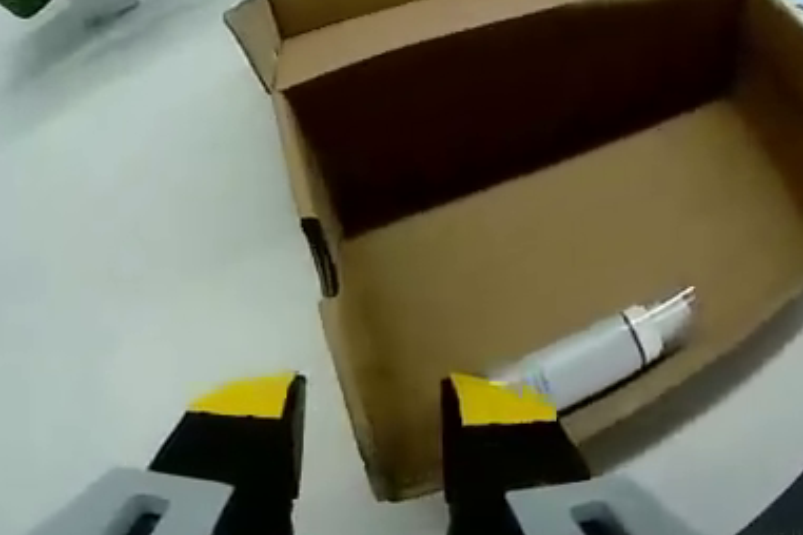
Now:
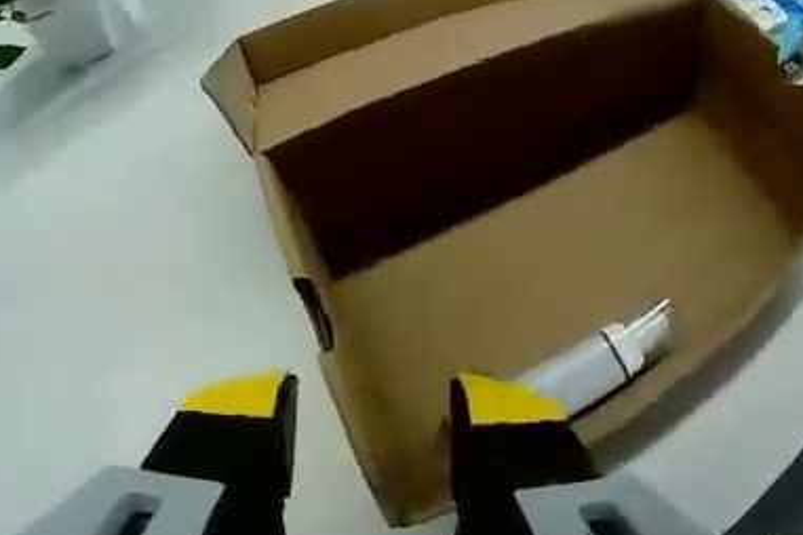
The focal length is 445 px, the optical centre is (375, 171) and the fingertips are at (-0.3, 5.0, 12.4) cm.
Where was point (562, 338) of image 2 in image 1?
[582, 316]
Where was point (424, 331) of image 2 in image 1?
[435, 299]
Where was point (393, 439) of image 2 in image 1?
[391, 408]
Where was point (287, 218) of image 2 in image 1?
[301, 160]
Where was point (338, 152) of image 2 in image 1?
[359, 100]
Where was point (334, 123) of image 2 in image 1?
[356, 67]
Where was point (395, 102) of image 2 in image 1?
[421, 50]
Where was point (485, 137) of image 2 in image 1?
[514, 101]
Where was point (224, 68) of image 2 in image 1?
[250, 11]
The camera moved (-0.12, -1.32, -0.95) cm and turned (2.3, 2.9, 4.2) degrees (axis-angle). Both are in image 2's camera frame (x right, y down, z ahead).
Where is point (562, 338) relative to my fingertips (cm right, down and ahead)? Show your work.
In image 1: (582, 316)
Lens distortion: too large to triangulate
Depth by eye ≈ 19.7 cm
Right of the camera ≈ 9.3 cm
Down from the camera ≈ 8.3 cm
Offset = (right, down, depth) - fingertips = (9.3, 8.3, 19.7) - (-0.3, 5.0, 12.4) = (9.6, 3.3, 7.3) cm
Between the fingers? no
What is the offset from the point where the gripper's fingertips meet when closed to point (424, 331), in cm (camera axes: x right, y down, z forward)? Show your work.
In image 1: (435, 299)
Lens distortion: too large to triangulate
Depth by eye ≈ 21.3 cm
Right of the camera ≈ 2.5 cm
Down from the camera ≈ 8.0 cm
Offset = (right, down, depth) - fingertips = (2.5, 8.0, 21.3) - (-0.3, 5.0, 12.4) = (2.8, 3.0, 8.9) cm
Between the fingers? no
